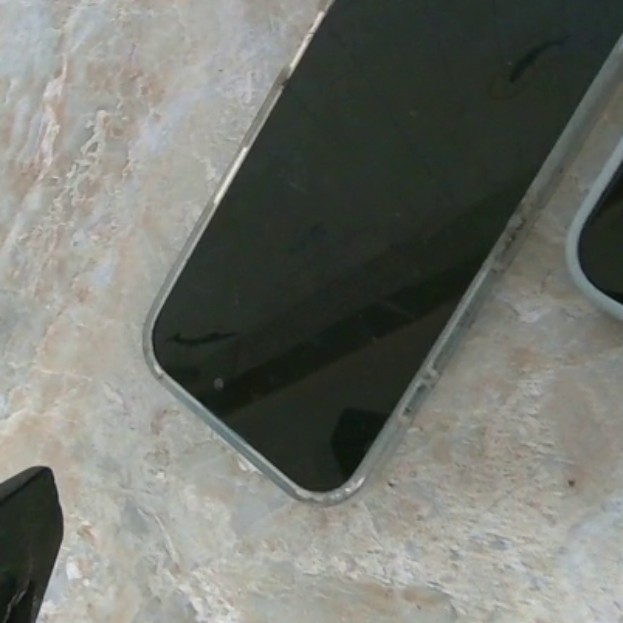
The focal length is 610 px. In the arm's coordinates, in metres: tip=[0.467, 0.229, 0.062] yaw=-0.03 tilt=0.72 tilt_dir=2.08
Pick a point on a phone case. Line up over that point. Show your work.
Phone case: pixel (603, 84)
Spot straight below the gripper: (449, 455)
Gap right in the image ≈ 0.039 m
Gap up in the image ≈ 0.079 m
Image right, in the arm's axes = (cos(yaw), sin(yaw)) = (cos(-0.03), sin(-0.03)) = (1.000, -0.030)
Image up, in the arm's axes = (-sin(yaw), cos(yaw)) = (0.030, 1.000)
Move = gap right × image right + gap up × image up = 0.039 × (1.000, -0.030) + 0.079 × (0.030, 1.000) = (0.041, 0.078) m
Target = tip + move = (0.467, 0.229) + (0.041, 0.078) = (0.508, 0.307) m
Length of the move = √(0.041² + 0.078²) = 0.088 m
Lined up to begin with (within 0.02 m)? 0.088 ≥ 0.02, so no
